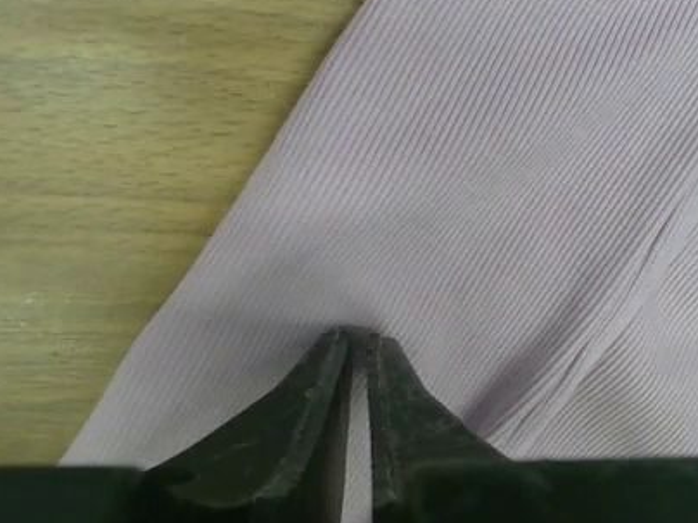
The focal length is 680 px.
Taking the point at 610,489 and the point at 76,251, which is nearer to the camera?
the point at 610,489

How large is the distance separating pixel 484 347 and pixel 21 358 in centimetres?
10.4

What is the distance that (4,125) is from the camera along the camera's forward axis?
5.31 inches

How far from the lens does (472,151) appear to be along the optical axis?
14.6 cm

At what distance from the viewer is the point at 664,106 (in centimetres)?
15.0

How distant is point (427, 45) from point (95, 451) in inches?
4.57

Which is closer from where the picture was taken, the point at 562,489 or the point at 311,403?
the point at 562,489

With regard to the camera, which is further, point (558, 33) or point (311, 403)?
point (558, 33)

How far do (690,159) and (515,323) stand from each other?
0.056m

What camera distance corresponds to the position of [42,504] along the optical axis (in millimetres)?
33

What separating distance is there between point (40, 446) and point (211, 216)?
66 mm

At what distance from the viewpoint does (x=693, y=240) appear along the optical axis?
0.160 metres

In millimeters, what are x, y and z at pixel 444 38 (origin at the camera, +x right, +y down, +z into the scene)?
(20, -46, 140)

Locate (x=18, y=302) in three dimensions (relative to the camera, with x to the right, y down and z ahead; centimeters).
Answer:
(-6.9, 0.9, 14.5)

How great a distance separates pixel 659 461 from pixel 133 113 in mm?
126

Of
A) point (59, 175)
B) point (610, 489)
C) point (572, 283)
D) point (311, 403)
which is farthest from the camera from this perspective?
point (572, 283)

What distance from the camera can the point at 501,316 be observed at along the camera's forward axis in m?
0.159

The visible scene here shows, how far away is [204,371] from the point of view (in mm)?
154

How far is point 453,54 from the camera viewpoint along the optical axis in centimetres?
14.1

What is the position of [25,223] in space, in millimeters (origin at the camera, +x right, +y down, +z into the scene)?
(-66, -8, 140)

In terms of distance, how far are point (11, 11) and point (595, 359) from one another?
0.482 ft

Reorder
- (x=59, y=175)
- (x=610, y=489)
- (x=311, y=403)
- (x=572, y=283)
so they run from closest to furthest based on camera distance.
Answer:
(x=610, y=489)
(x=311, y=403)
(x=59, y=175)
(x=572, y=283)

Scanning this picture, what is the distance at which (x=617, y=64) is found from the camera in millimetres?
145
